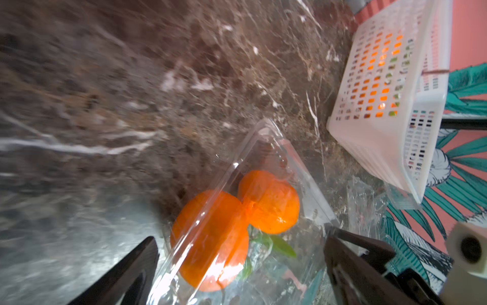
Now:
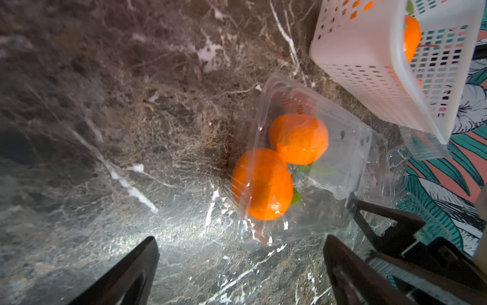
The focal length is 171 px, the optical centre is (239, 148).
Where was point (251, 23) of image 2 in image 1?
[293, 108]
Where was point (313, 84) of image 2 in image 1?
[326, 148]
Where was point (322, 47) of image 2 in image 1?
[338, 126]
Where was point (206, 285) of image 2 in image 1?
out of view
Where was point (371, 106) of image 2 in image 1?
[365, 165]
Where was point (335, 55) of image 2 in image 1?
[350, 136]
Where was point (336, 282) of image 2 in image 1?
on the gripper
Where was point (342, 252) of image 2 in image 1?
on the gripper
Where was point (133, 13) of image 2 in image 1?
[226, 108]
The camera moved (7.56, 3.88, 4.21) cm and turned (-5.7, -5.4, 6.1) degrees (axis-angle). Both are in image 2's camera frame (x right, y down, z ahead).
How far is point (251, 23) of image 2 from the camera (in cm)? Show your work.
Same point in image 1: (293, 108)
Lens distortion: small, but non-square pixels can throw off triangulation
Depth ≈ 17.7 cm
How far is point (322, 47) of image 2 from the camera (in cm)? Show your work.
Same point in image 1: (338, 126)
Lens distortion: small, but non-square pixels can throw off triangulation
Depth ≈ 20.3 cm
